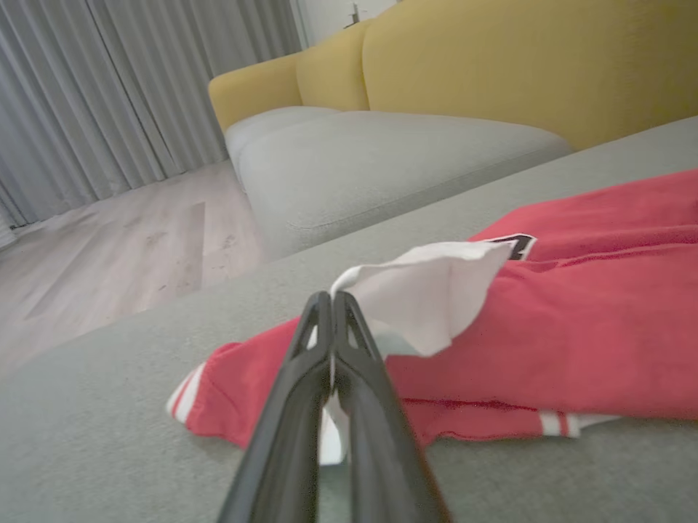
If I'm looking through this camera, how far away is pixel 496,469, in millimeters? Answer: Approx. 142 millimeters
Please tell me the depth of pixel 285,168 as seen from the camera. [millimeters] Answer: Approx. 820 millimeters
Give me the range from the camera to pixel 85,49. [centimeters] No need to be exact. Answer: Approx. 277 centimeters
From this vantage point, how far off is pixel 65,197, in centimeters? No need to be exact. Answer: Approx. 308 centimeters
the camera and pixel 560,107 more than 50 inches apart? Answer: No
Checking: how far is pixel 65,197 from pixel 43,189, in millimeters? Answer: Approx. 176 millimeters
